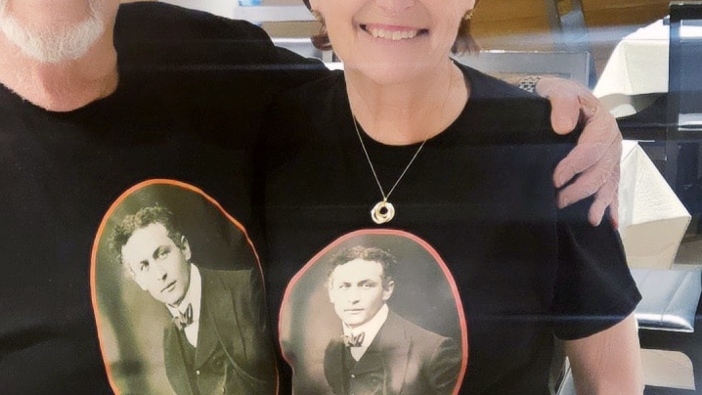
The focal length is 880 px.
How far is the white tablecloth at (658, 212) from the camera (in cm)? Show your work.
Edge pixels: (635, 141), (635, 269)
True size ≈ 25.1 cm
Apparent size = 269 − 141 = 128 px
Distance = focal length × true size / apparent size = 880 × 25.1 / 128 = 172.6 cm
